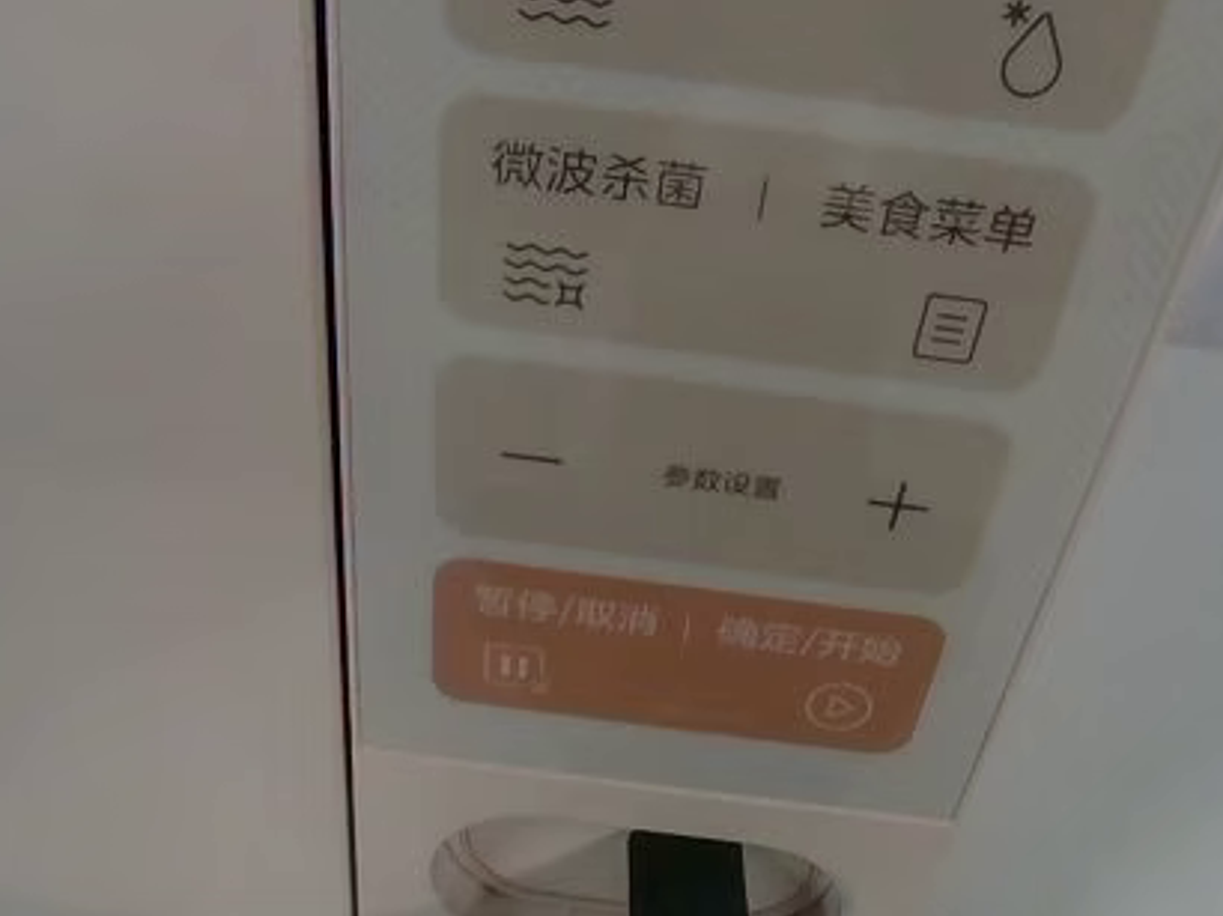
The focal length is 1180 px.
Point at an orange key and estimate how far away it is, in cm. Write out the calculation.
Location: (687, 660)
Edges: (434, 626), (928, 689)
Apparent size = √((928 − 434)² + (689 − 626)²) = 498 px
True size ≈ 5.8 cm
Depth = focal length × true size / apparent size = 1180 × 5.8 / 498 = 13.7 cm
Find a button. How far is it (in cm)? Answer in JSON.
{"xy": [568, 869], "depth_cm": 16.5}
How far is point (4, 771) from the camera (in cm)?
16.2
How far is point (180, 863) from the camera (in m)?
0.170
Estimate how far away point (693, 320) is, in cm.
11.2
